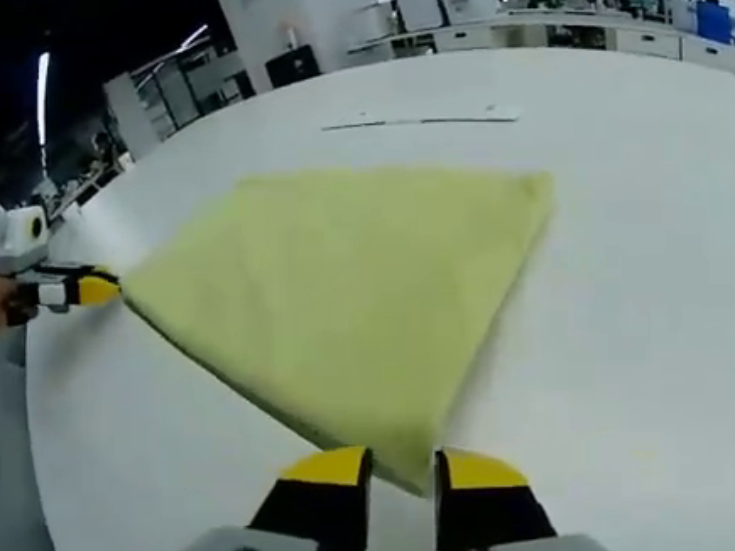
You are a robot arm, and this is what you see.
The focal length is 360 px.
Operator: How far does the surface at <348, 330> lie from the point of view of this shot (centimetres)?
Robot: Approx. 18.1 centimetres.
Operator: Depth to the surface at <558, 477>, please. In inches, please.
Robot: Approx. 4.0 inches.
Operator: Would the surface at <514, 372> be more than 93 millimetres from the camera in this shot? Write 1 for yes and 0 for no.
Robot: 1
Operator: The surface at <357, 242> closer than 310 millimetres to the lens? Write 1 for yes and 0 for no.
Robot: 1
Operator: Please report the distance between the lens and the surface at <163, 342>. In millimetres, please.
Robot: Approx. 230 millimetres.
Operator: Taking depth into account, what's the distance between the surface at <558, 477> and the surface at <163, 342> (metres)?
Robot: Approx. 0.256 metres.
